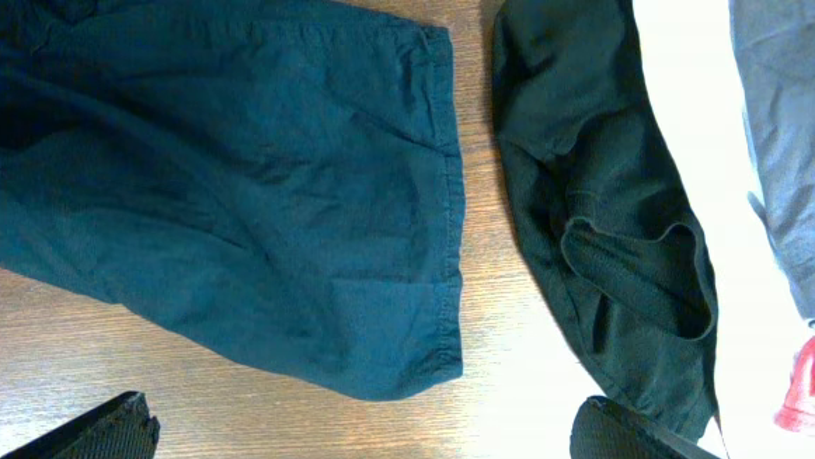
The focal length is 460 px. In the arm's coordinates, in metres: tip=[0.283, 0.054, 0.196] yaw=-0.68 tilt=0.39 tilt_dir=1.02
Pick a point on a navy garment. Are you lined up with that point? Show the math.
Navy garment: at (190, 152)
Going straight down, the gripper lands at: (381, 293)
Gap right in the image ~ -0.121 m
Gap up in the image ~ 0.090 m
Image right, in the arm's axes = (cos(yaw), sin(yaw)) = (cos(-0.68), sin(-0.68)) = (0.778, -0.629)
Image up, in the arm's axes = (-sin(yaw), cos(yaw)) = (0.629, 0.778)
Move = gap right * image right + gap up * image up = -0.121 * (0.778, -0.629) + 0.090 * (0.629, 0.778) = (-0.038, 0.146) m
New position = tip + move = (0.283, 0.054) + (-0.038, 0.146) = (0.245, 0.200) m
Distance to move = sqrt((-0.038)**2 + 0.146**2) = 0.151 m
Lined up (within 0.02 m)? 0.151 >= 0.02, so no
